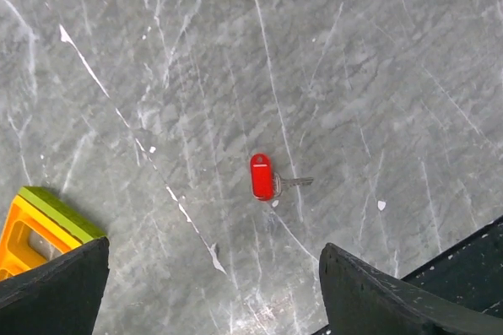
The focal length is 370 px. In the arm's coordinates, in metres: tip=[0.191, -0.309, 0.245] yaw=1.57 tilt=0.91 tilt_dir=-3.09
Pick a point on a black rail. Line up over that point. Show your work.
Black rail: at (496, 254)
Spot straight below the gripper: (238, 227)
Offset right in the image ≈ 0.255 m
Offset up in the image ≈ -0.024 m
Image right, in the arm's axes = (cos(yaw), sin(yaw)) = (cos(1.57), sin(1.57)) = (0.001, 1.000)
Image up, in the arm's axes = (-sin(yaw), cos(yaw)) = (-1.000, 0.001)
Move = offset right * image right + offset up * image up = 0.255 * (0.001, 1.000) + (-0.024) * (-1.000, 0.001) = (0.024, 0.255) m
New position = tip + move = (0.191, -0.309) + (0.024, 0.255) = (0.215, -0.054) m
Distance to move = sqrt(0.024^2 + 0.255^2) = 0.256 m
Already lined up (within 0.02 m)? 0.256 >= 0.02, so no
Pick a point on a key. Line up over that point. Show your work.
Key: at (262, 176)
Spot straight below the gripper: (238, 227)
Offset right in the image ≈ 0.025 m
Offset up in the image ≈ 0.051 m
Image right, in the arm's axes = (cos(yaw), sin(yaw)) = (cos(1.57), sin(1.57)) = (0.001, 1.000)
Image up, in the arm's axes = (-sin(yaw), cos(yaw)) = (-1.000, 0.001)
Move = offset right * image right + offset up * image up = 0.025 * (0.001, 1.000) + 0.051 * (-1.000, 0.001) = (-0.051, 0.025) m
New position = tip + move = (0.191, -0.309) + (-0.051, 0.025) = (0.140, -0.284) m
Distance to move = sqrt((-0.051)^2 + 0.025^2) = 0.057 m
Already lined up (within 0.02 m)? 0.057 >= 0.02, so no
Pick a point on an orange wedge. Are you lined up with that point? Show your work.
Orange wedge: at (32, 240)
Spot straight below the gripper: (238, 227)
Offset right in the image ≈ -0.230 m
Offset up in the image ≈ -0.018 m
Image right, in the arm's axes = (cos(yaw), sin(yaw)) = (cos(1.57), sin(1.57)) = (0.001, 1.000)
Image up, in the arm's axes = (-sin(yaw), cos(yaw)) = (-1.000, 0.001)
Move = offset right * image right + offset up * image up = -0.230 * (0.001, 1.000) + (-0.018) * (-1.000, 0.001) = (0.018, -0.230) m
New position = tip + move = (0.191, -0.309) + (0.018, -0.230) = (0.209, -0.539) m
Distance to move = sqrt(0.018^2 + (-0.230)^2) = 0.231 m
Lined up (within 0.02 m)? 0.231 >= 0.02, so no
